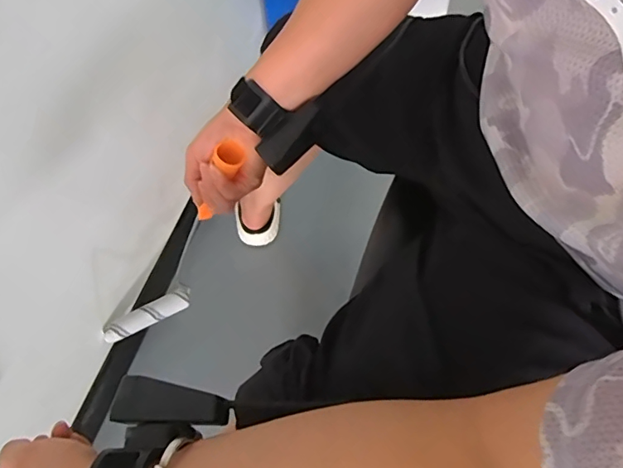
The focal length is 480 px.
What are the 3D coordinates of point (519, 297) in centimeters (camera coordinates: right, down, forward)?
(14.1, 4.3, 34.0)

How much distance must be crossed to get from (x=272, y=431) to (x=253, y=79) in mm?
311

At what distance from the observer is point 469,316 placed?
34.5cm

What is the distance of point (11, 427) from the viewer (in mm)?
649

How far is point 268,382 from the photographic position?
0.348m

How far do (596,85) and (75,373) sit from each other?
79.9 cm

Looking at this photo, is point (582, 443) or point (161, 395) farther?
point (161, 395)

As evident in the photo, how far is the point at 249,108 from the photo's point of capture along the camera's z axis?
1.467 feet

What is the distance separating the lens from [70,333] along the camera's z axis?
2.400 feet

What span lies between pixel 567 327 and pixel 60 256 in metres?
0.631

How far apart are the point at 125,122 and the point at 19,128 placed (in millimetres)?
204

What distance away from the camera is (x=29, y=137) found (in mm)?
585

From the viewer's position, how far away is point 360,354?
0.344 metres

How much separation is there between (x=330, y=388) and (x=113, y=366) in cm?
65.8

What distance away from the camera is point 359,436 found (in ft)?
0.822

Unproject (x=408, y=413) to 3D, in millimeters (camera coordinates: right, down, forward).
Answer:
(50, 94, 262)

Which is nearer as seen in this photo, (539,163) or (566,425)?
(566,425)

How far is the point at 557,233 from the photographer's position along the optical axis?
232 millimetres

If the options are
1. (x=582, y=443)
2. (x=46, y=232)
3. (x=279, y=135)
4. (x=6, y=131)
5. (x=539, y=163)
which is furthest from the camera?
(x=46, y=232)

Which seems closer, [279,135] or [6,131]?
[279,135]

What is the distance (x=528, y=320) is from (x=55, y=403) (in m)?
0.694

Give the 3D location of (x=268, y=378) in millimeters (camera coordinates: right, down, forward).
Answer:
(-31, 104, 354)

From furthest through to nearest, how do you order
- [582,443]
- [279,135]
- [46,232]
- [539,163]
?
[46,232] → [279,135] → [539,163] → [582,443]
